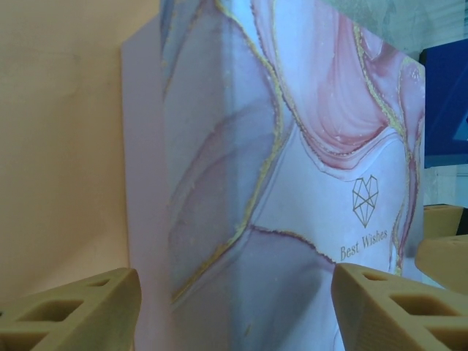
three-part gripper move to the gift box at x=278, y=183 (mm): right by 12, up by 36, back by 2
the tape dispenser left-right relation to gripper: right
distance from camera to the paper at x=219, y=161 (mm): 67
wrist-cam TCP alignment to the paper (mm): left by 3, up by 45
